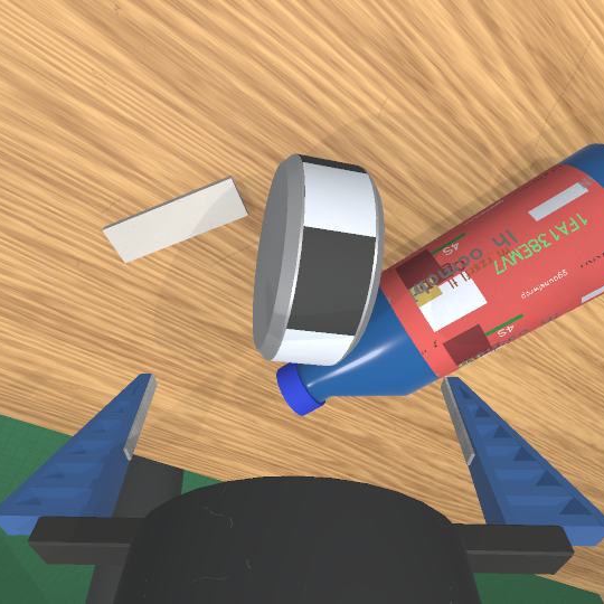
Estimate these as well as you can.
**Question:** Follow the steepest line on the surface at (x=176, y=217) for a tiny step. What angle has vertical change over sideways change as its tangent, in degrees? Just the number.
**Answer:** 0

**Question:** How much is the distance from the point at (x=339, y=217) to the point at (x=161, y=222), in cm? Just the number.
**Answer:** 10.1

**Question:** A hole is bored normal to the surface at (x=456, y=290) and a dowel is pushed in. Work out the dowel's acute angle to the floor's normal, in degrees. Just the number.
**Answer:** 49

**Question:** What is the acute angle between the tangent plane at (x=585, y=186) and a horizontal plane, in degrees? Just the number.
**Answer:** 69

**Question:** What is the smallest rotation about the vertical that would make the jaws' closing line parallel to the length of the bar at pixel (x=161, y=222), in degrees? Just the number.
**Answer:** 20

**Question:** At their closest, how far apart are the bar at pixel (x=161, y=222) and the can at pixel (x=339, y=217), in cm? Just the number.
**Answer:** 0.8

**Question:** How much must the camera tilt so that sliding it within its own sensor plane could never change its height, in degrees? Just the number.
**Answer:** 36

